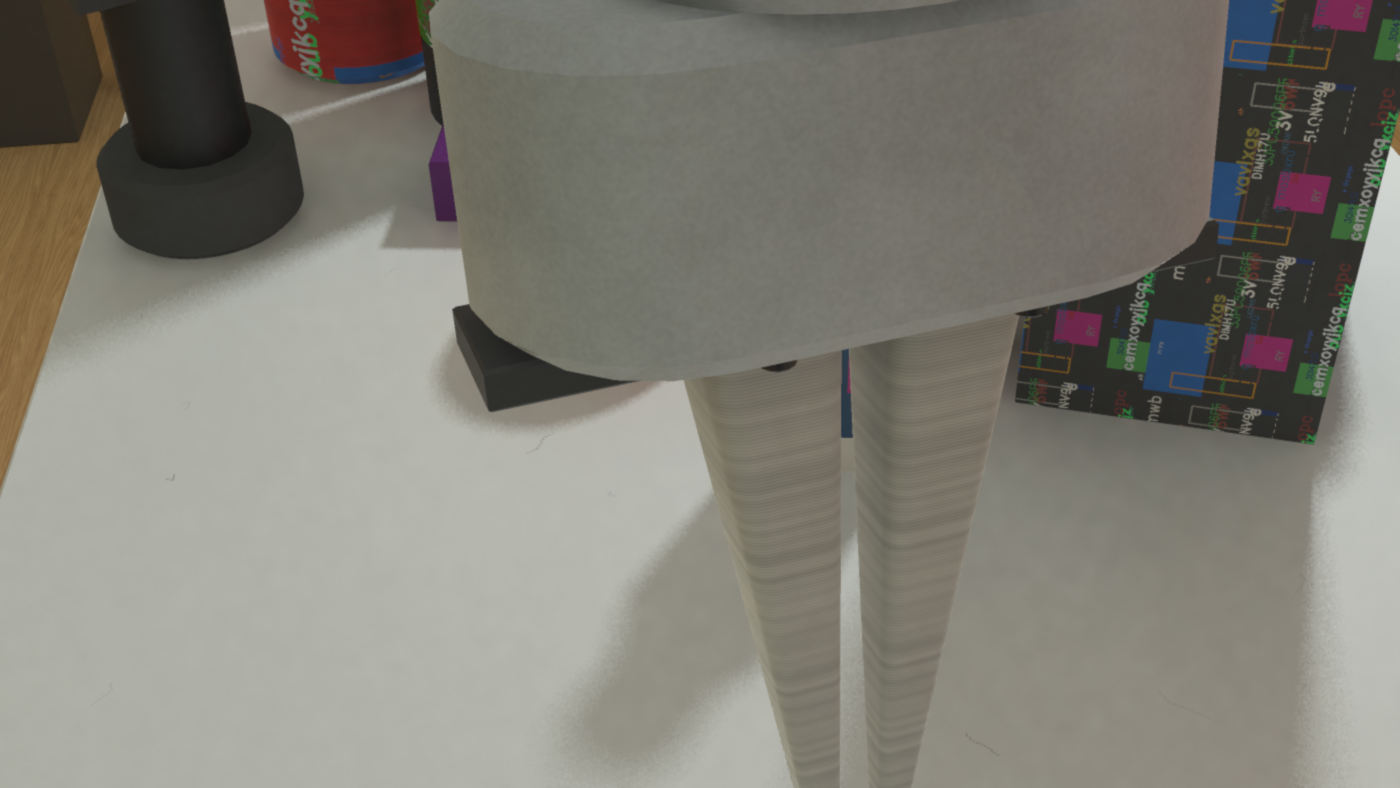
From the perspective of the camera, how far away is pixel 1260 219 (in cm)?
54.9

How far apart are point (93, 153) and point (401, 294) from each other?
144.9 cm

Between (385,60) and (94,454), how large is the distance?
0.28 meters

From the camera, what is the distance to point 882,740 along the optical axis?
267mm

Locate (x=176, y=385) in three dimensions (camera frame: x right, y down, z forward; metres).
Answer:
(-0.195, -0.003, 0.639)

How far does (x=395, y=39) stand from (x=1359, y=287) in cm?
44.4

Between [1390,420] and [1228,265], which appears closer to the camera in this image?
[1228,265]

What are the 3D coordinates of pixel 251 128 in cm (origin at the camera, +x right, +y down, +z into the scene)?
(-18.8, -11.2, 72.0)

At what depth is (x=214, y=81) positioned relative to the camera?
0.68 meters

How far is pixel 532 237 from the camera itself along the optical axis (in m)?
0.19

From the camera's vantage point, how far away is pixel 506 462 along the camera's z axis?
599mm

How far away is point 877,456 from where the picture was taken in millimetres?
241

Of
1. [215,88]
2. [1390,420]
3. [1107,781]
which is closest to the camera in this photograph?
[1107,781]

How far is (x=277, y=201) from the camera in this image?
70.9 cm

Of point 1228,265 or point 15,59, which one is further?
point 15,59

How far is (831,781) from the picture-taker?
0.27 m

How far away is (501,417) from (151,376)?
137mm

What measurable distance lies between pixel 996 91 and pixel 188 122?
1.803 ft

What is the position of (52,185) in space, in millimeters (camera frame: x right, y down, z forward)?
(-729, -235, 1932)

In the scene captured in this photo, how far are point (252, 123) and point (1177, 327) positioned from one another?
390mm

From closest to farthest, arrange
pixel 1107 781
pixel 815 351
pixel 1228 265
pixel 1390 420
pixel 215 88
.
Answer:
pixel 815 351
pixel 1107 781
pixel 1228 265
pixel 1390 420
pixel 215 88

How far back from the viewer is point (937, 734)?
0.50 m

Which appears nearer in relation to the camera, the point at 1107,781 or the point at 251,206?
the point at 1107,781
